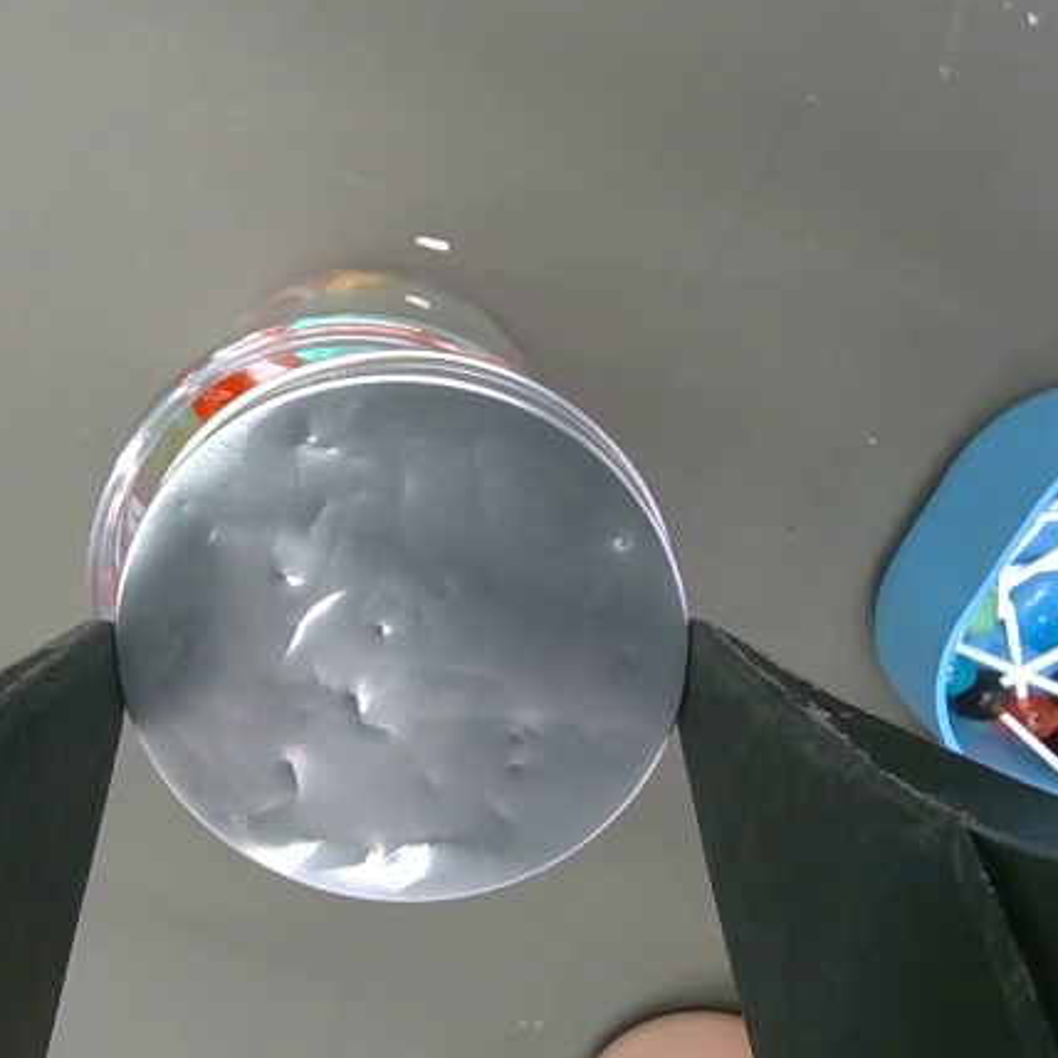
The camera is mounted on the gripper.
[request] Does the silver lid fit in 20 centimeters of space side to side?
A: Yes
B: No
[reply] A
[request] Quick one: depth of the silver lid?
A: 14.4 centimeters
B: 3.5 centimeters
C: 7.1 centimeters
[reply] A
